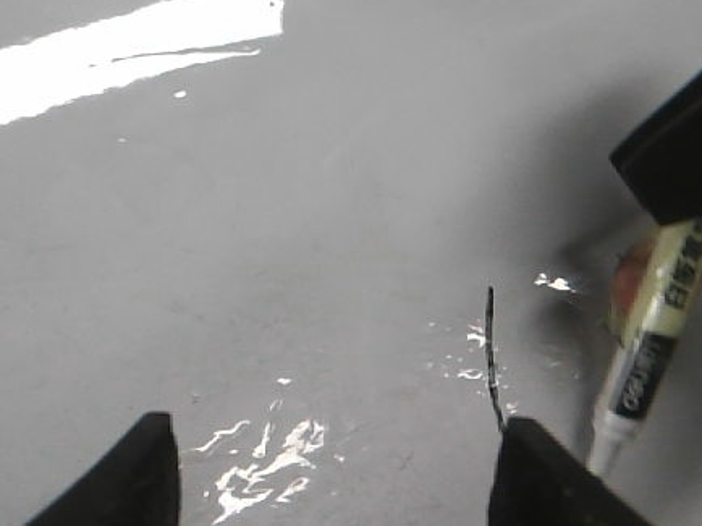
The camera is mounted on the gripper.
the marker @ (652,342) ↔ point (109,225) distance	14.9 cm.
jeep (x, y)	Not in view.
